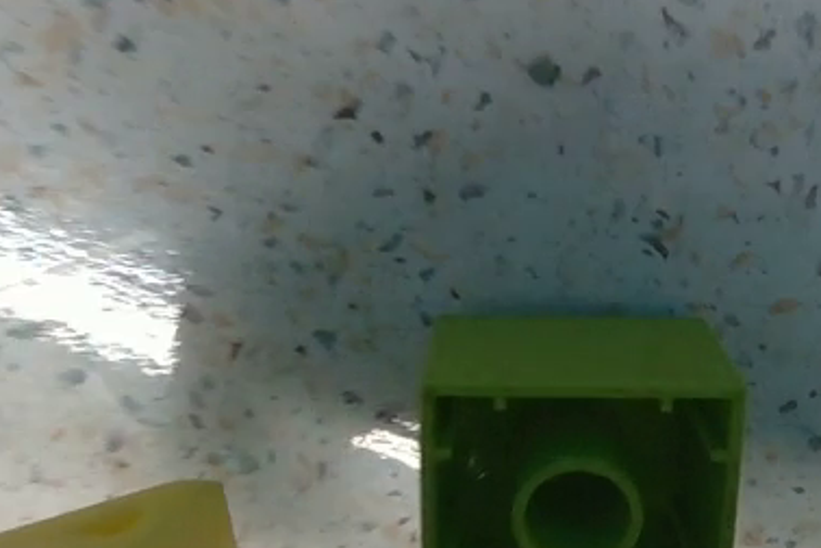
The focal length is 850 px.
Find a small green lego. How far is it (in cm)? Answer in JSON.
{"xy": [578, 516], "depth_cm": 9.1}
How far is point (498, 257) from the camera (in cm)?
10.2
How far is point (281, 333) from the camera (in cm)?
10.4
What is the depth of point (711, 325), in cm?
10.4
